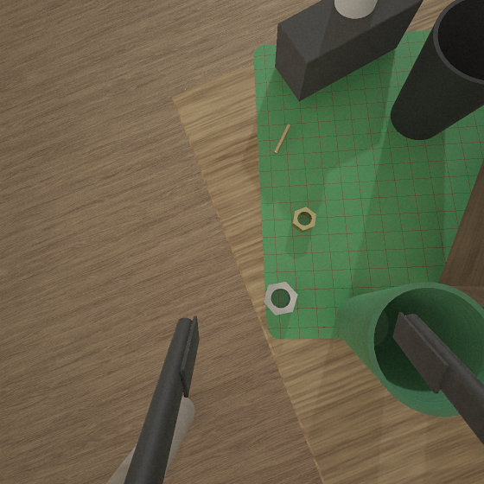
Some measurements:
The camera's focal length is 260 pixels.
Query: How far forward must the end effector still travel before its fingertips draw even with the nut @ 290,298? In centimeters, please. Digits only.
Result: 9.4
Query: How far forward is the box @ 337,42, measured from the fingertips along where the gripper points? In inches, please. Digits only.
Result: 7.0
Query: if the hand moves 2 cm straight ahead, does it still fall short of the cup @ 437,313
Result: Yes.
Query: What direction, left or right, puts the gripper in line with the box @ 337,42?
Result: right
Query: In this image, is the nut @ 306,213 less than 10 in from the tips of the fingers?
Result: Yes.
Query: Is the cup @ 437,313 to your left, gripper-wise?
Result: No.
